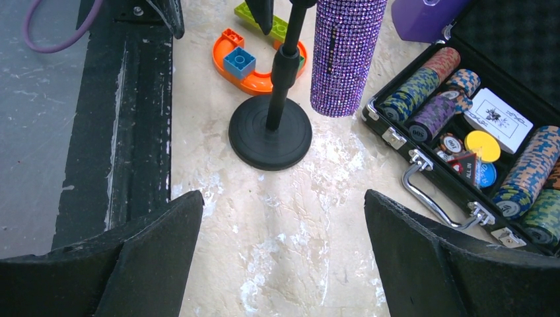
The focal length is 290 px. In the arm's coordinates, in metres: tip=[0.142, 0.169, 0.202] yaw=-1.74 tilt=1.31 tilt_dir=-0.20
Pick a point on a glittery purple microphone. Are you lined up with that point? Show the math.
Glittery purple microphone: at (349, 18)
Spot straight below the gripper: (259, 267)
Offset right in the picture ≈ 0.030 m
Offset up in the picture ≈ 0.094 m
Picture right, in the arm's axes = (cos(yaw), sin(yaw)) = (cos(-1.74), sin(-1.74)) = (-0.168, -0.986)
Picture up, in the arm's axes = (-sin(yaw), cos(yaw)) = (0.986, -0.168)
Move = offset right · picture right + offset up · picture up = 0.030 · (-0.168, -0.986) + 0.094 · (0.986, -0.168) = (0.088, -0.045) m
New position = tip + move = (0.142, 0.169) + (0.088, -0.045) = (0.230, 0.124) m
Distance to move = √(0.088² + (-0.045)²) = 0.099 m
Lined up (within 0.02 m)? 0.099 ≥ 0.02, so no
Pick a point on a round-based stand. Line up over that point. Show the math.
Round-based stand: at (271, 150)
Spot straight below the gripper: (259, 267)
Offset right in the picture ≈ 0.007 m
Offset up in the picture ≈ 0.136 m
Picture right, in the arm's axes = (cos(yaw), sin(yaw)) = (cos(-1.74), sin(-1.74)) = (-0.168, -0.986)
Picture up, in the arm's axes = (-sin(yaw), cos(yaw)) = (0.986, -0.168)
Move = offset right · picture right + offset up · picture up = 0.007 · (-0.168, -0.986) + 0.136 · (0.986, -0.168) = (0.133, -0.030) m
New position = tip + move = (0.142, 0.169) + (0.133, -0.030) = (0.275, 0.139) m
Distance to move = √(0.133² + (-0.030)²) = 0.136 m
Lined up before moving (within 0.02 m)? 0.136 ≥ 0.02, so no
